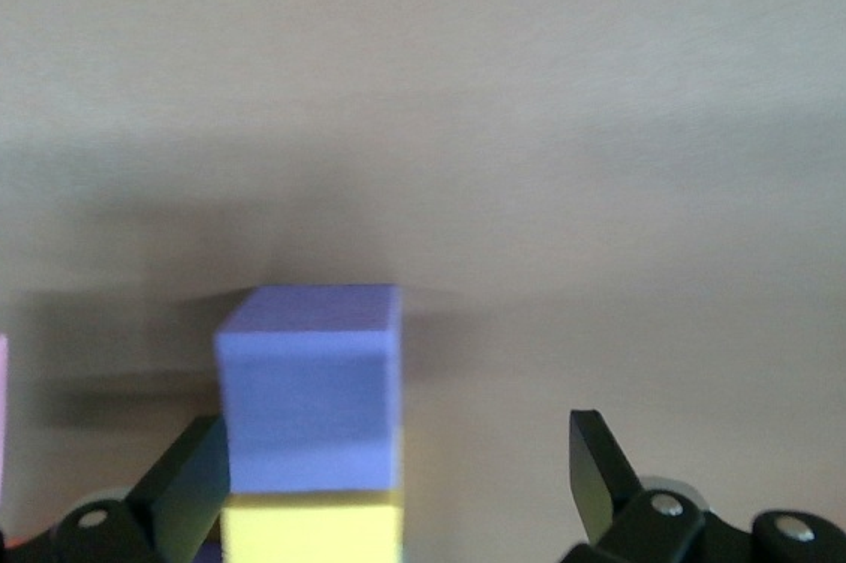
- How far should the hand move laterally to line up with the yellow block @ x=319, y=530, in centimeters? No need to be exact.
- Should be 3 cm to the left.
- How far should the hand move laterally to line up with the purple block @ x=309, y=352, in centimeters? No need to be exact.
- Should be 3 cm to the left.
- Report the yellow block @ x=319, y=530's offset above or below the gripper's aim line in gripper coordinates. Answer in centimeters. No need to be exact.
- It's 6 cm down.
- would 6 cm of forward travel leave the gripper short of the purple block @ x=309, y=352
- no
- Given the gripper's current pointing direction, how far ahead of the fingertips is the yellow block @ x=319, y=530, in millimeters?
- Estimated 32 mm.
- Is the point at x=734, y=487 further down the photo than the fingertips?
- Yes.
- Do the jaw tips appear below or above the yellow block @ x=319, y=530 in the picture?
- The jaw tips appear above the yellow block @ x=319, y=530 in the picture.
